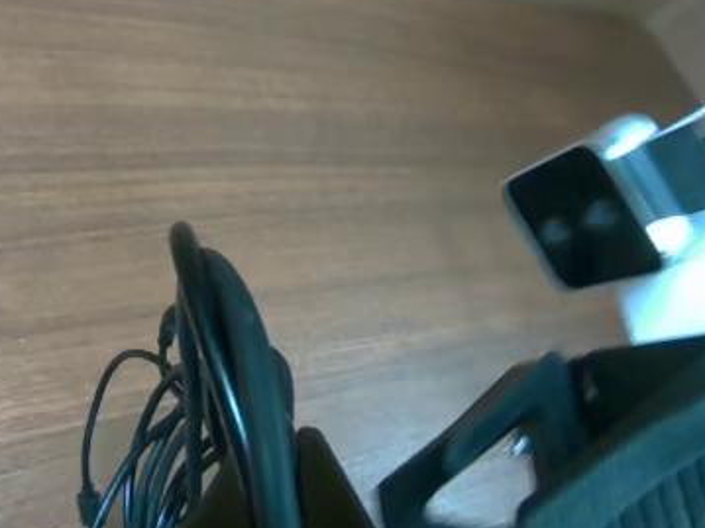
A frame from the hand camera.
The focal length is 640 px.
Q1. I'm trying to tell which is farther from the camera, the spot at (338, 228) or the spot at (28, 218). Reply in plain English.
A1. Comparing the spot at (28, 218) and the spot at (338, 228), the more distant object is the spot at (338, 228).

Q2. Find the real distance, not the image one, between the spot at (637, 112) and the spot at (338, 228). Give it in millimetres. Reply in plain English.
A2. A straight line from the spot at (637, 112) to the spot at (338, 228) would be 510mm long.

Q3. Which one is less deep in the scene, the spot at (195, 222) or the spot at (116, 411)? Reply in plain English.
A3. The nearer to the camera, of the spot at (195, 222) and the spot at (116, 411), is the spot at (116, 411).

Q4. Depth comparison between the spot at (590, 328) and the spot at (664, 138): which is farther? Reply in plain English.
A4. Out of the spot at (590, 328) and the spot at (664, 138), the one further from the camera is the spot at (590, 328).

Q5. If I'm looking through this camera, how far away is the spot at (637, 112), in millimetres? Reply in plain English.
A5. The camera is separated from the spot at (637, 112) by 800mm.

